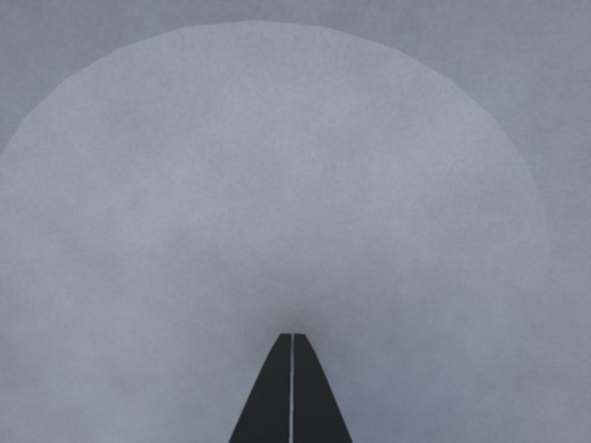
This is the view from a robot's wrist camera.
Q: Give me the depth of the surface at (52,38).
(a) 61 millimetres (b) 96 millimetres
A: a
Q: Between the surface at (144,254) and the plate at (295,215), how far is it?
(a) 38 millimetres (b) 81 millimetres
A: a
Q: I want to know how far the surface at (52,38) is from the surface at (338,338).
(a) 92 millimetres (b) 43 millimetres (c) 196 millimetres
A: a
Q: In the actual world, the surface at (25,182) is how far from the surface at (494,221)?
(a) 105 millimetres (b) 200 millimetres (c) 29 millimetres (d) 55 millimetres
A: a
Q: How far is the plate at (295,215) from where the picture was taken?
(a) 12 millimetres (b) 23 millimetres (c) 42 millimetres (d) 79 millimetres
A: d
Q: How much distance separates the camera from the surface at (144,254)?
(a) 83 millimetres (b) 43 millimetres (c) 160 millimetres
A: a
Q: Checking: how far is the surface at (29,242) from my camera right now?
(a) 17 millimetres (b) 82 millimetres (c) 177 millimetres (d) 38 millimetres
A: b
